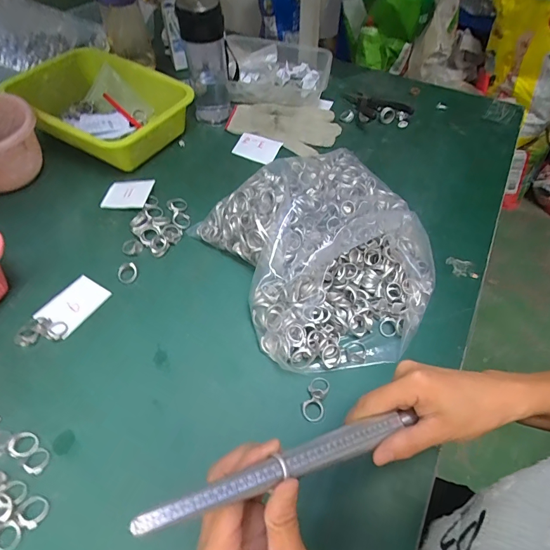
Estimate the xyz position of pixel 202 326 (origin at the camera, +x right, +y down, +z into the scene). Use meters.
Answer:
(-0.088, 0.064, 0.473)

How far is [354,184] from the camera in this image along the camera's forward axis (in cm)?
54.9

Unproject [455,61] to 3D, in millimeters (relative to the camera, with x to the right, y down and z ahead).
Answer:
(814, -956, 1689)

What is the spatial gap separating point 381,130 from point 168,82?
388 millimetres

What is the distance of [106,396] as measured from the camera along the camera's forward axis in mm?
418

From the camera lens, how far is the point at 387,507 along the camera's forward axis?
341 mm

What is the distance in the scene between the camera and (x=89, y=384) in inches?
16.76

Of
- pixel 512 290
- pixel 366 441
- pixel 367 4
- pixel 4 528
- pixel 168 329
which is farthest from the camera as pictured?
pixel 367 4

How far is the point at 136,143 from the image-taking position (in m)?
0.639

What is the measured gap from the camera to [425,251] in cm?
47.0

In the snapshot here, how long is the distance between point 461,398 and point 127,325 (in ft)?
1.237

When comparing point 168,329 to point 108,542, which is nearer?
point 108,542

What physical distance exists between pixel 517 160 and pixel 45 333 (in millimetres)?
1760

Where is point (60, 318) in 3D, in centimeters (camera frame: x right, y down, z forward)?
(-25.7, 5.4, 47.7)

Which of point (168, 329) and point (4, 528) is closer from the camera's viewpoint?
point (4, 528)

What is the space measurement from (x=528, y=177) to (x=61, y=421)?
1868 millimetres

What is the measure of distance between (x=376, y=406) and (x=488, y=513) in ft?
0.297

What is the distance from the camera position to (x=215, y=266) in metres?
0.523

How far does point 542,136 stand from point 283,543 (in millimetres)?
1905

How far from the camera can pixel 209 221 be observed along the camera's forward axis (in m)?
0.543

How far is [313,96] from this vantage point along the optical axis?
0.752 meters

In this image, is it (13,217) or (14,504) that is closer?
(14,504)

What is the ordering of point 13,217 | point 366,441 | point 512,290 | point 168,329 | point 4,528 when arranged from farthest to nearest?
point 512,290
point 13,217
point 168,329
point 4,528
point 366,441
